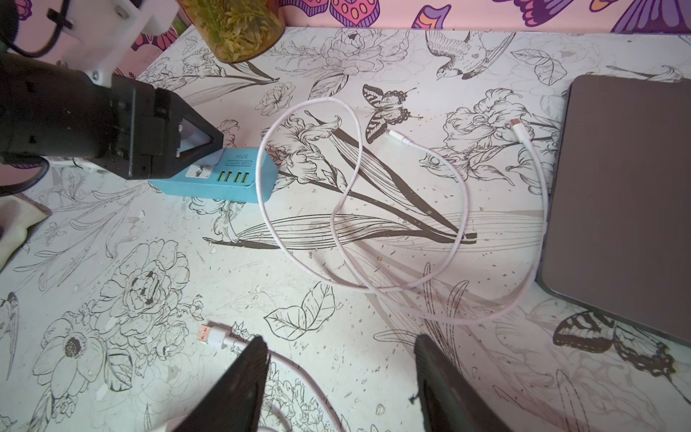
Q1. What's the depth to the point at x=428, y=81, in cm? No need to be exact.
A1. Estimated at 30 cm.

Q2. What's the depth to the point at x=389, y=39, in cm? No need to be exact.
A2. Estimated at 36 cm.

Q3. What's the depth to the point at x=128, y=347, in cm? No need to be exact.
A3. Estimated at 23 cm.

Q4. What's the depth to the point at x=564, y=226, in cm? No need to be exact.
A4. Estimated at 18 cm.

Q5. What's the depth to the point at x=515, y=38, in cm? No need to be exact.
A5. Estimated at 30 cm.

